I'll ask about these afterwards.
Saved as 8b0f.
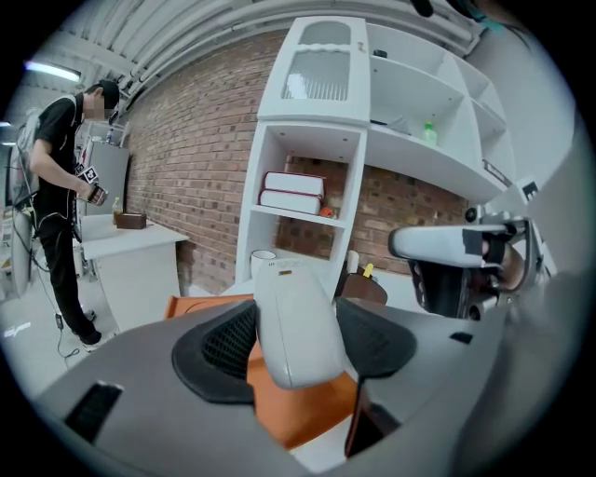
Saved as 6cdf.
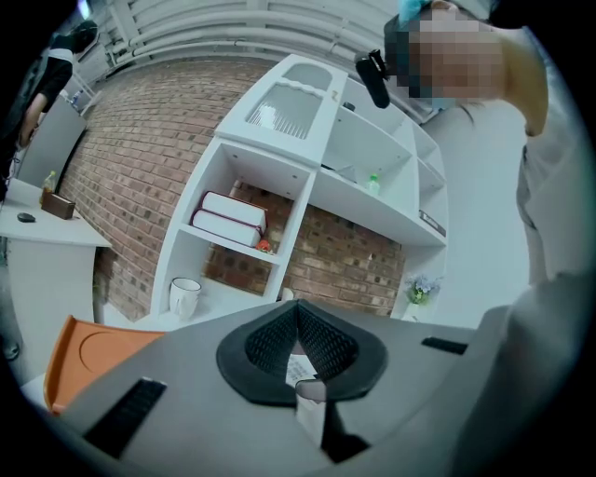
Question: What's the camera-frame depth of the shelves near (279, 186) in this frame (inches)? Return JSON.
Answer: {"result_in": 18.9}

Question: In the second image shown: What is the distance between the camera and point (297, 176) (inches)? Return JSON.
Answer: {"result_in": 15.1}

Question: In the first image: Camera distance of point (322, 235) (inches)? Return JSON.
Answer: {"result_in": 25.4}

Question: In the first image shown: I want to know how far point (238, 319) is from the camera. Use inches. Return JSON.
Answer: {"result_in": 2.7}

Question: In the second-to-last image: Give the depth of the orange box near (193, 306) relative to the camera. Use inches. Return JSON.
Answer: {"result_in": 7.9}

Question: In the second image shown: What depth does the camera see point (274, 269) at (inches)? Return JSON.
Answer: {"result_in": 15.3}

